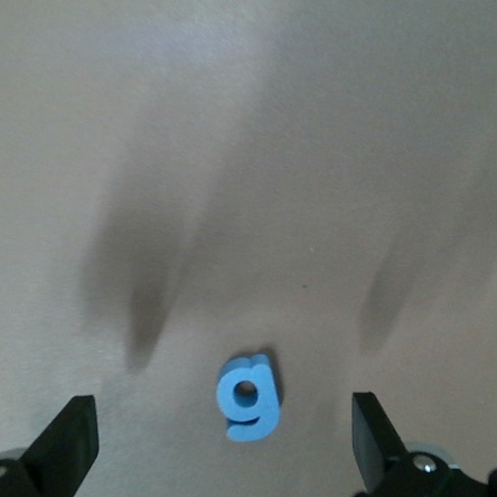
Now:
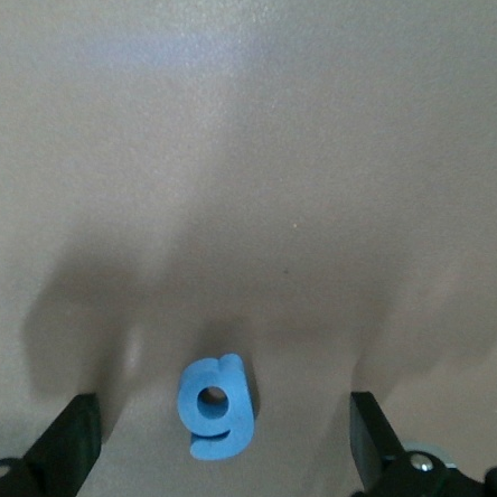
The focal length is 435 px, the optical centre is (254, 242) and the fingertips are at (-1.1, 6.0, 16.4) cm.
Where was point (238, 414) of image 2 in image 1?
[266, 403]
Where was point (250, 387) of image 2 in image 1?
[276, 382]
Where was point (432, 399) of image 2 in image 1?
[431, 395]
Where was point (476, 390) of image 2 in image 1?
[468, 387]
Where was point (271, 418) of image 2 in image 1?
[293, 407]
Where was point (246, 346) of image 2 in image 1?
[272, 348]
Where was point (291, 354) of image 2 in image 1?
[310, 354]
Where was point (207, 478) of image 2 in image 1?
[240, 457]
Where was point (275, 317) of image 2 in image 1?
[296, 324]
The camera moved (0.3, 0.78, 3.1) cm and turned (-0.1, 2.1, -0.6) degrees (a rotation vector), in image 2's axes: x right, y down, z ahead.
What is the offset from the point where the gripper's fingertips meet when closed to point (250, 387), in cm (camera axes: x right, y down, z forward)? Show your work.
Same point in image 1: (276, 382)
Lens distortion: small
With the camera's turn undone = (276, 382) rotated by (0.1, -2.1, 0.6) degrees = (259, 381)
Disparity in x = 259 − 250 = 9 px, too small to triangulate
Depth by eye ≈ 14.9 cm
Right of the camera = (x − centre x) × depth / focal length = (250 − 254) × 14.9 / 435 = -0.1 cm
Down from the camera = (y − centre y) × depth / focal length = (387 − 242) × 14.9 / 435 = 5.0 cm
Offset = (right, down, depth) − fingertips = (-0.1, 5.0, 14.9) − (-1.1, 6.0, 16.4) = (1.0, -1.0, -1.5) cm
Is that point where the fingertips would close? maybe
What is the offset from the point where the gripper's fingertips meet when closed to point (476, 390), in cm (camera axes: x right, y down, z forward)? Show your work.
Same point in image 1: (468, 387)
Lens distortion: small
With the camera's turn undone = (468, 387) rotated by (0.1, -2.1, 0.6) degrees = (447, 386)
Disparity in x = 447 − 476 = -29 px
Pixels from centre = 447 − 254 = 193 px
Depth = (focal length × move right − pixels from centre × move ahead) / disparity = (435 × 0.3 − 193 × 3.1) / (-29) = (130.5 − 598.3) / (-29) = -467.8 / (-29) = 16.1 cm
Right of the camera = (x − centre x) × depth / focal length = (476 − 254) × 16.1 / 435 = 8.2 cm
Down from the camera = (y − centre y) × depth / focal length = (390 − 242) × 16.1 / 435 = 5.5 cm
Offset = (right, down, depth) − fingertips = (8.2, 5.5, 16.1) − (-1.1, 6.0, 16.4) = (9.3, -0.5, -0.3) cm
Is that point where the fingertips would close? no
